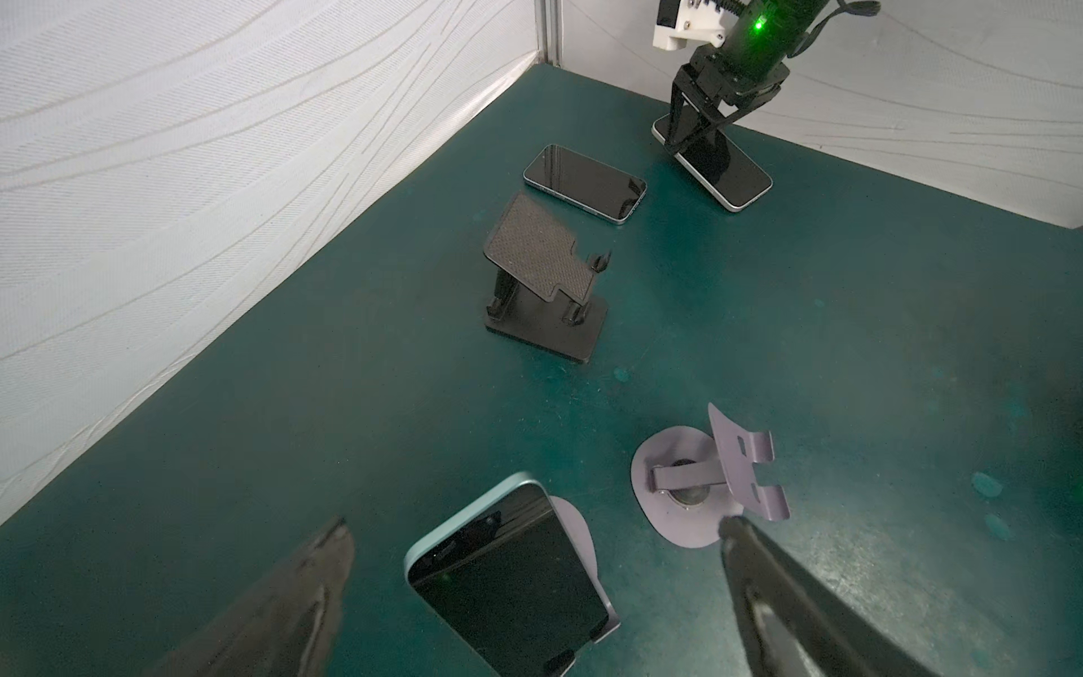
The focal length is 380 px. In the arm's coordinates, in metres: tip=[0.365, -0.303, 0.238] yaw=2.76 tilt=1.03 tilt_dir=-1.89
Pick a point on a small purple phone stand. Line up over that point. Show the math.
Small purple phone stand: at (694, 473)
Spot straight below the gripper: (553, 561)
Offset right in the image: about 0.104 m
Offset up in the image: about 0.055 m
Image right, in the arm's axes = (cos(yaw), sin(yaw)) = (cos(2.76), sin(2.76)) = (-0.928, 0.372)
Image up, in the arm's axes = (-sin(yaw), cos(yaw)) = (-0.372, -0.928)
Move = offset right * image right + offset up * image up = 0.104 * (-0.928, 0.372) + 0.055 * (-0.372, -0.928) = (-0.117, -0.012) m
Goal = tip + move = (0.365, -0.303) + (-0.117, -0.012) = (0.248, -0.315) m
Distance to move = sqrt((-0.117)^2 + (-0.012)^2) = 0.118 m
Lined up before moving (within 0.02 m)? 0.118 >= 0.02, so no
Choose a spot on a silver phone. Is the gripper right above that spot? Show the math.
Silver phone: at (494, 567)
Spot straight below the gripper: (553, 561)
Offset right in the image: about -0.028 m
Offset up in the image: about -0.003 m
Image right, in the arm's axes = (cos(yaw), sin(yaw)) = (cos(2.76), sin(2.76)) = (-0.928, 0.372)
Image up, in the arm's axes = (-sin(yaw), cos(yaw)) = (-0.372, -0.928)
Move = offset right * image right + offset up * image up = -0.028 * (-0.928, 0.372) + (-0.003) * (-0.372, -0.928) = (0.027, -0.008) m
Goal = tip + move = (0.365, -0.303) + (0.027, -0.008) = (0.392, -0.311) m
Distance to move = sqrt(0.027^2 + (-0.008)^2) = 0.028 m
Lined up (within 0.02 m)? 0.028 >= 0.02, so no
